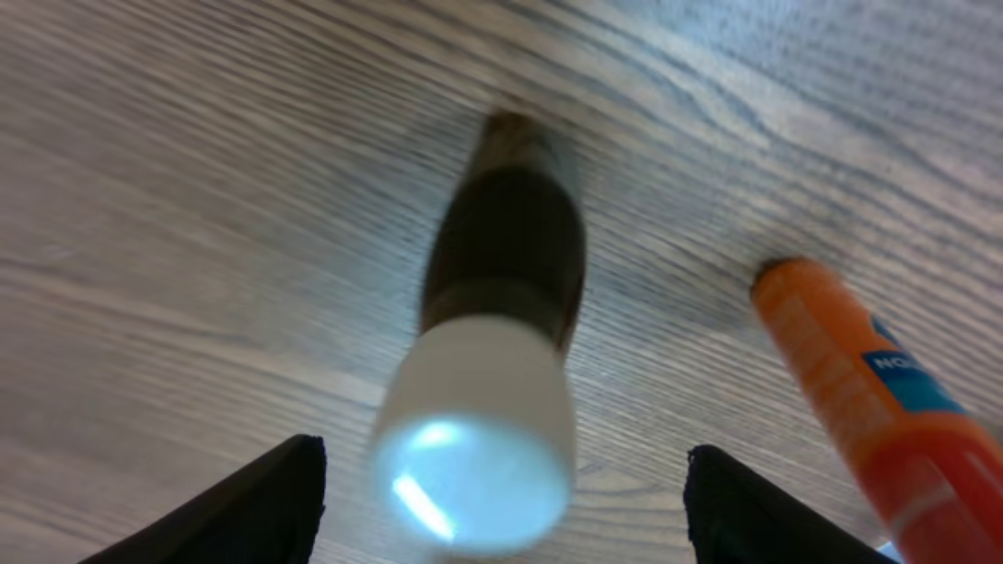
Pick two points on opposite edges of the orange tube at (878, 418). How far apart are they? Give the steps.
Physical size: about 2.6 cm
Endpoints: (836, 444), (936, 383)
Size in pixels = sqrt((936 - 836)^2 + (444 - 383)^2) = 117 px
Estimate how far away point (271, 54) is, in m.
0.15
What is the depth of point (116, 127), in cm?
16.4
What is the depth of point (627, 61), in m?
0.14
